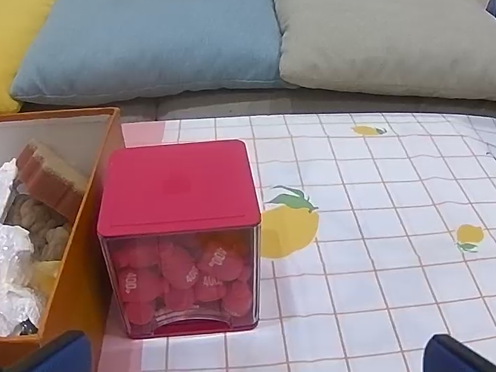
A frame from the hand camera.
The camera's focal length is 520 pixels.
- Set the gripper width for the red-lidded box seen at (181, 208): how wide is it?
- 116 millimeters
